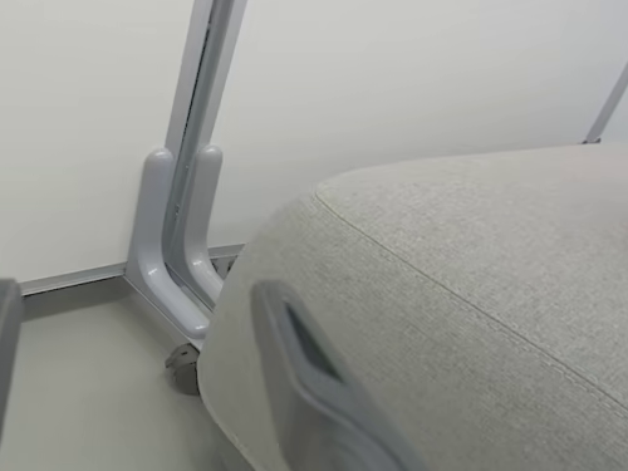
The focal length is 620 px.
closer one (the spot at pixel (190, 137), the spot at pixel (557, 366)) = spot at pixel (557, 366)
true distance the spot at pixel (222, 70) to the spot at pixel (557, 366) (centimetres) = 50
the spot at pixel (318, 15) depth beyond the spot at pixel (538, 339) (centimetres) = 40
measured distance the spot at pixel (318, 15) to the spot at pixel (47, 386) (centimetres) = 55
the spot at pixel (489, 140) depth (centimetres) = 122
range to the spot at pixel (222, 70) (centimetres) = 72
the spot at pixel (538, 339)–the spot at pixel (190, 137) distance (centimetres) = 49
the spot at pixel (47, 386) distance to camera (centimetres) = 65
